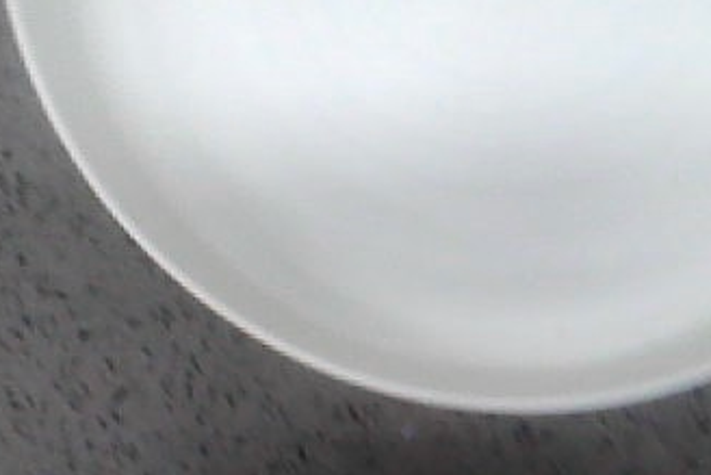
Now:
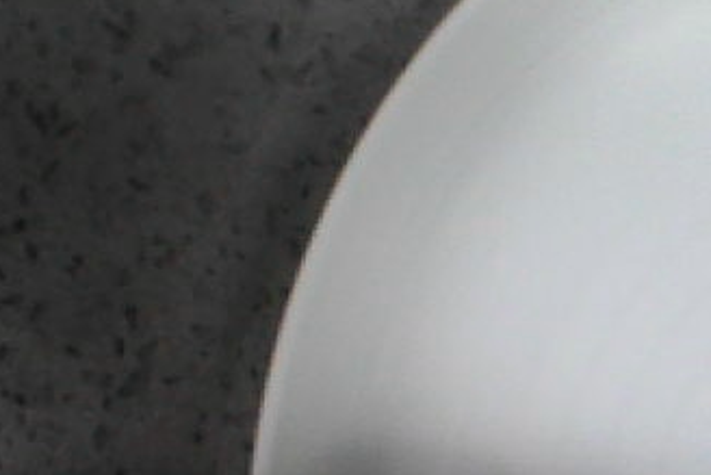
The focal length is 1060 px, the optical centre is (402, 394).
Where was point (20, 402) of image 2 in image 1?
out of view
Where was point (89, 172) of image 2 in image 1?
out of view
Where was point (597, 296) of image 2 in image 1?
out of view
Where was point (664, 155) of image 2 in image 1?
out of view
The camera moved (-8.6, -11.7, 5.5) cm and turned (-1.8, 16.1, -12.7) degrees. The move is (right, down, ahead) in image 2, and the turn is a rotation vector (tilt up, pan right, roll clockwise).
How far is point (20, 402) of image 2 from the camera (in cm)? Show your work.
In image 1: out of view, so can't triangulate
Estimated depth ≈ 12.6 cm
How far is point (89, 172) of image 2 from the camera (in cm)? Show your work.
In image 1: out of view, so can't triangulate
Estimated depth ≈ 12.9 cm
